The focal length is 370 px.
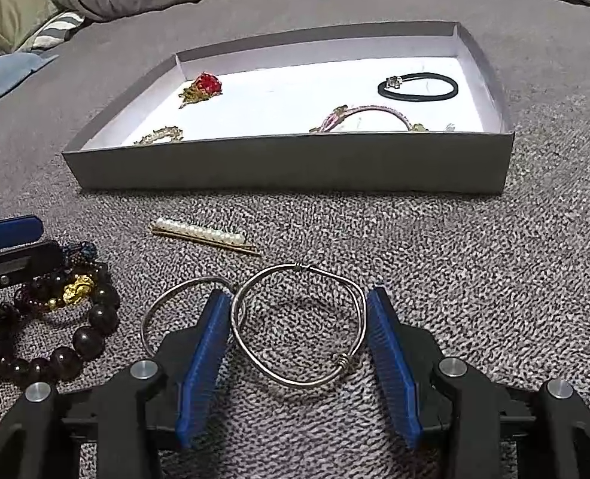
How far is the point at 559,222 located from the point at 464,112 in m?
0.111

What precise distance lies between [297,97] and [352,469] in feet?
0.843

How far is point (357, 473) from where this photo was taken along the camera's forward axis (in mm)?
94

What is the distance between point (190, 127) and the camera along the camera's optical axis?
0.922 feet

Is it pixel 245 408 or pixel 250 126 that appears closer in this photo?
pixel 245 408

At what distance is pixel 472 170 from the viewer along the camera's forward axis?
0.161m

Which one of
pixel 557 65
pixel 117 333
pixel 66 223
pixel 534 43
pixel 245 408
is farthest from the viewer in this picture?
pixel 534 43

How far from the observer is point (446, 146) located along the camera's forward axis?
0.509ft

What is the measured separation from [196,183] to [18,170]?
26.4cm

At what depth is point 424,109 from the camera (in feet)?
0.759

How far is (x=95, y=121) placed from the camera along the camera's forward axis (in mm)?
259

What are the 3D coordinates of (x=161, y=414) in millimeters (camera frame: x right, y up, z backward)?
(-27, -37, -66)

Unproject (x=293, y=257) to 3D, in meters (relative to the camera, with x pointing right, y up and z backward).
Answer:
(-0.001, -0.008, -0.165)

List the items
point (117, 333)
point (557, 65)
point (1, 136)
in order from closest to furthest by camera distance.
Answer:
point (117, 333)
point (557, 65)
point (1, 136)

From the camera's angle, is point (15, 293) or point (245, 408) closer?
point (245, 408)

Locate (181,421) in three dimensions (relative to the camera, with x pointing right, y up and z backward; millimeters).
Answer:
(-23, -37, -65)

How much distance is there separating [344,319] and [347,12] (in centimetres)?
46.1

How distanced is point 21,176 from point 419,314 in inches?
14.97

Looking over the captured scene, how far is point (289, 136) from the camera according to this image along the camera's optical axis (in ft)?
0.561

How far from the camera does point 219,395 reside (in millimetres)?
123

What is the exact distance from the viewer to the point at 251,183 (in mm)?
200

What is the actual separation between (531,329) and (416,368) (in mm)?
67

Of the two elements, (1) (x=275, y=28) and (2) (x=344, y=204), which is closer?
(2) (x=344, y=204)
